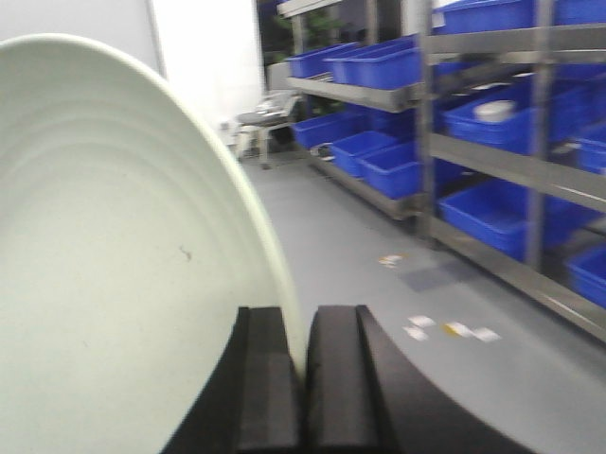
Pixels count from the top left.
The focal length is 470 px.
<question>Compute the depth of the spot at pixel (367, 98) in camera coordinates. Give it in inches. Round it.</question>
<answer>98</answer>
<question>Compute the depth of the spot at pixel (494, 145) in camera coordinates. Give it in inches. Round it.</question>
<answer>71</answer>
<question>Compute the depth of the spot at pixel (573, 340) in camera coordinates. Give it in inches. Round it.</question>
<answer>61</answer>
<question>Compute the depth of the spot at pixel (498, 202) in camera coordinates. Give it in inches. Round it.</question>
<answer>85</answer>
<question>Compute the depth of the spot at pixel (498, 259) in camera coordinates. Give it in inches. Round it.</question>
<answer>74</answer>
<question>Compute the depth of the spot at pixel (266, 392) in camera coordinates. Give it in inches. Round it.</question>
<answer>3</answer>
